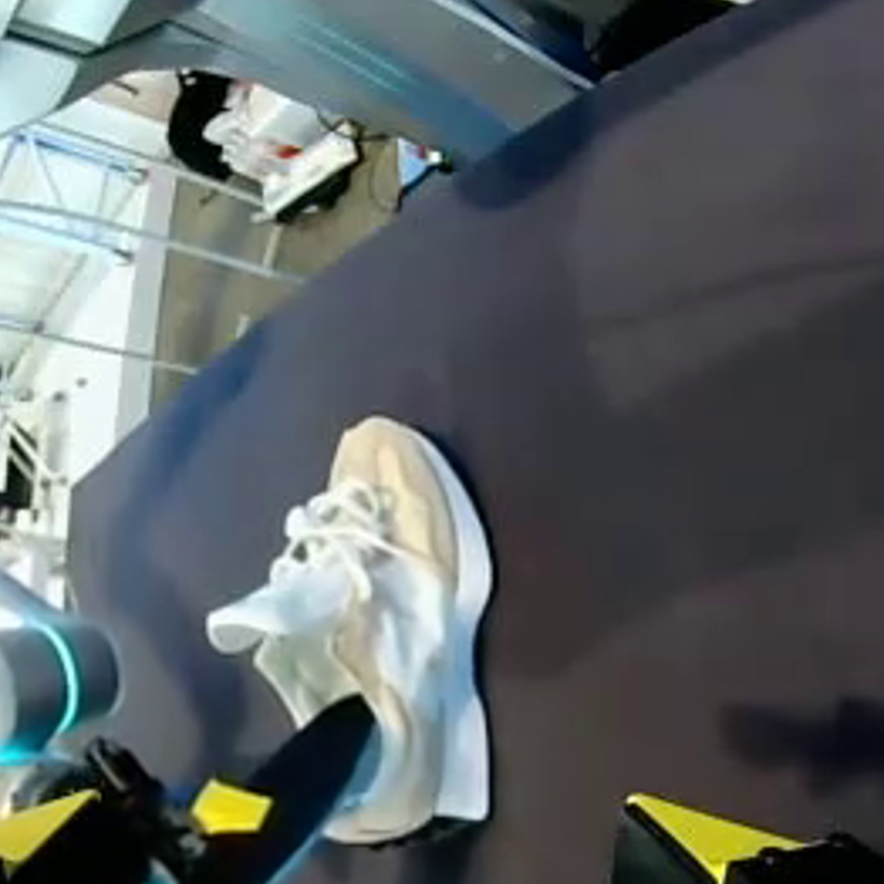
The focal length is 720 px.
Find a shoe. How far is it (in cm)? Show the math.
Location: (406, 605)
Opposite edges: (207, 630), (477, 630)
Size in pixels = 477 - 207 = 270 px
Actual size: about 16.8 cm
Distance = focal length * actual size / size in pixels = 720 * 16.8 / 270 = 44.8 cm
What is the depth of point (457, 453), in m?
0.500
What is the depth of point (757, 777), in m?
0.305
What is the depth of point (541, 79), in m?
0.746
